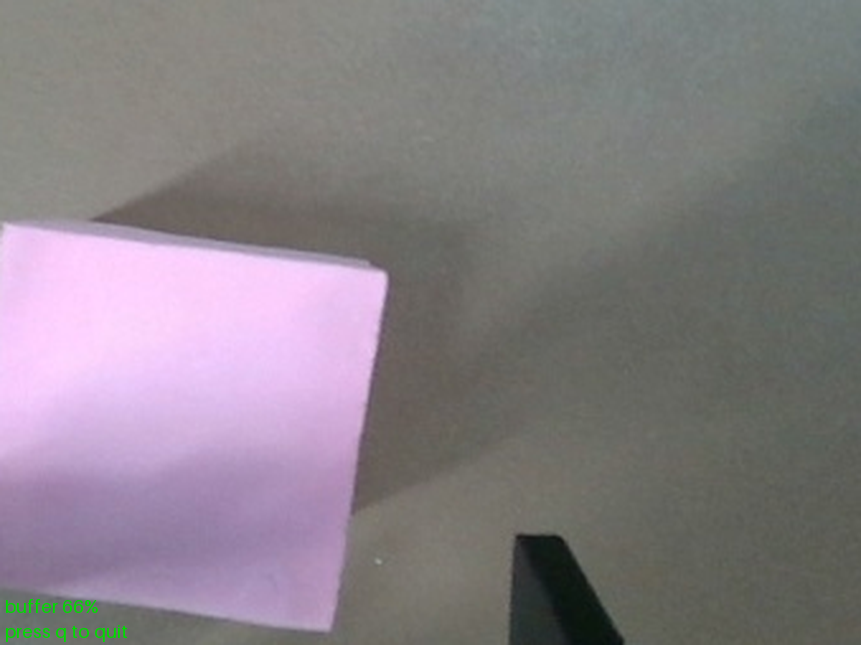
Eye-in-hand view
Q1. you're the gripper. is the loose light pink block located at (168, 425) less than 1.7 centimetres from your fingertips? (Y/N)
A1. N

